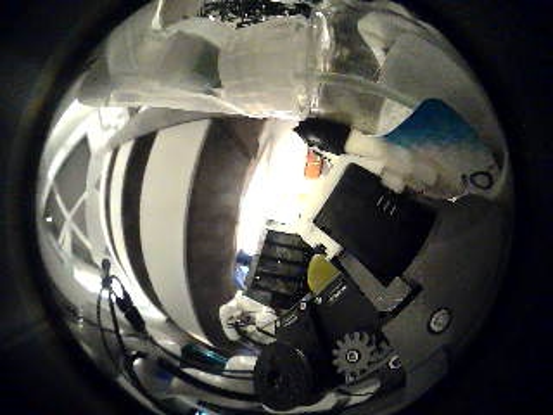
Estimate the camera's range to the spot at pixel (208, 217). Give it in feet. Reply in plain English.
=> The spot at pixel (208, 217) is at a depth of 6.5 ft.
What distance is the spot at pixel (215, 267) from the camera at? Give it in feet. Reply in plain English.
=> In camera coordinates, the spot at pixel (215, 267) has a depth of 7.8 ft.
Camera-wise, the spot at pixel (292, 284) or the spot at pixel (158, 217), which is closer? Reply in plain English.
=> Between the spot at pixel (292, 284) and the spot at pixel (158, 217), the one closer to the camera is the spot at pixel (158, 217).
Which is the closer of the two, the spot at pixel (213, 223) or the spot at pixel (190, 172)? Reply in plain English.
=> From the camera's viewpoint, the closer of the spot at pixel (213, 223) and the spot at pixel (190, 172) is the spot at pixel (190, 172).
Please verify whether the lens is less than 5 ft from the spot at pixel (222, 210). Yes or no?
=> no
